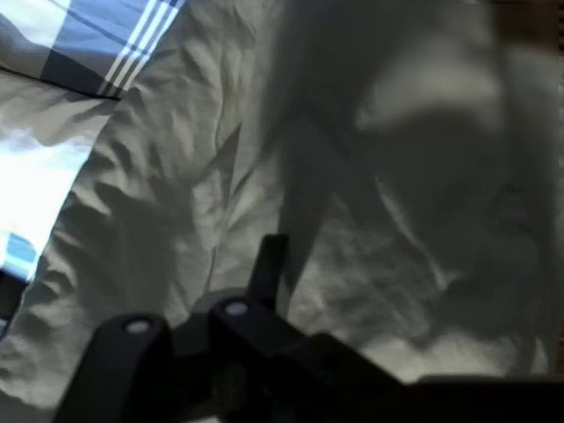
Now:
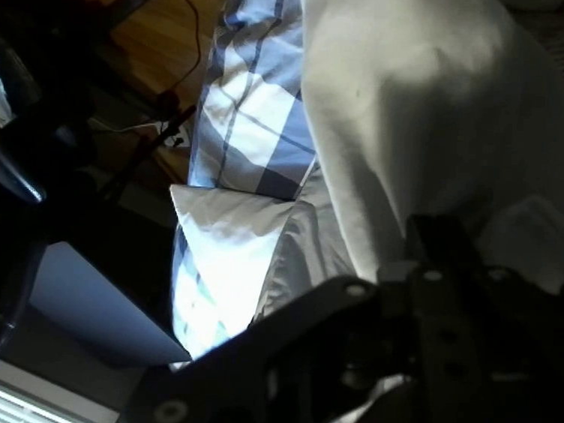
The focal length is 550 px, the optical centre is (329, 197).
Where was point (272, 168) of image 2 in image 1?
[62, 51]
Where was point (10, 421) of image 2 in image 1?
out of view
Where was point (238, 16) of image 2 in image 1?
out of view
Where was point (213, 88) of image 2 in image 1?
out of view
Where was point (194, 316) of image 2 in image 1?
out of view
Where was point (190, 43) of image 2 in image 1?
out of view
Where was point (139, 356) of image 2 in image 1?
out of view
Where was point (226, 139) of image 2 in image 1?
out of view
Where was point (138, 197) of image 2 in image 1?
out of view
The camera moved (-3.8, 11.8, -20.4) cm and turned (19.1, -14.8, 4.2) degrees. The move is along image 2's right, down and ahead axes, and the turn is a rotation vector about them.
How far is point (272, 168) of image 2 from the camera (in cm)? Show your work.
Same point in image 1: (62, 51)
Lens distortion: small
Corrected for the turn = (62, 51) rotated by (-19.1, 14.8, -4.2) degrees = (224, 256)
Disparity in y = 256 − 168 = 88 px
Pixels from centre = 256 − 197 = 59 px
Depth = (focal length × move down − pixels from centre × move ahead) ÷ disparity = (550 × 11.8 − 59 × (-20.4)) ÷ 88 = (6490 − (-1203.6)) ÷ 88 = 7693.6 ÷ 88 = 87.4 cm
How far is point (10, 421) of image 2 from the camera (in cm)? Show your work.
Same point in image 1: out of view, so can't triangulate
Depth ≈ 149.3 cm
